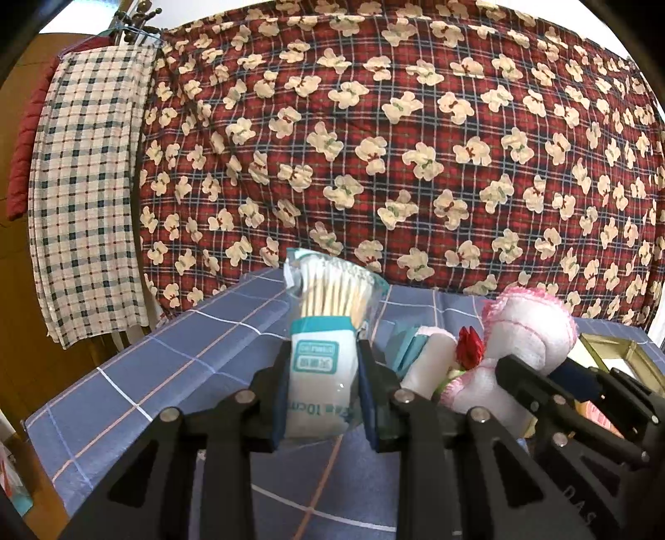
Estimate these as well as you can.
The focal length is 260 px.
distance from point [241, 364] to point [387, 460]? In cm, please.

They're about 17.7 centimeters apart.

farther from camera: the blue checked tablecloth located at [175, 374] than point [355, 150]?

No.

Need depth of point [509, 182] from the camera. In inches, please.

Depth: 14.1 inches.

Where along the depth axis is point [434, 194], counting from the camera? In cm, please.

Estimated at 41.5 centimeters.

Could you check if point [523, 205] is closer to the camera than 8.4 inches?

No.

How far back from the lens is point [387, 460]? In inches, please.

Maybe 6.1 inches.

